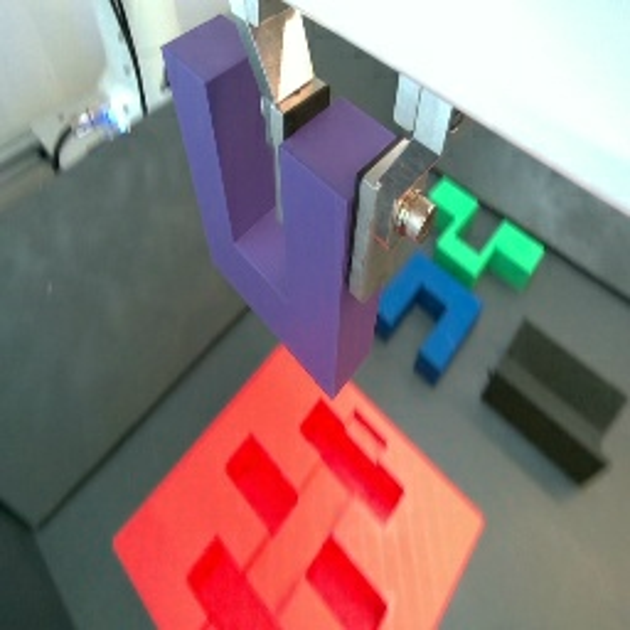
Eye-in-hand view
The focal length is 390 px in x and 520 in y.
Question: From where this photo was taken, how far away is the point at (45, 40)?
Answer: 706mm

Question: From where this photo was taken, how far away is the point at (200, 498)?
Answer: 344mm

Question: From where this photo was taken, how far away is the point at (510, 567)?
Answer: 367mm

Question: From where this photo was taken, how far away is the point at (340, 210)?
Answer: 127mm

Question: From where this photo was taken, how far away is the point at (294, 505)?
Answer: 385mm

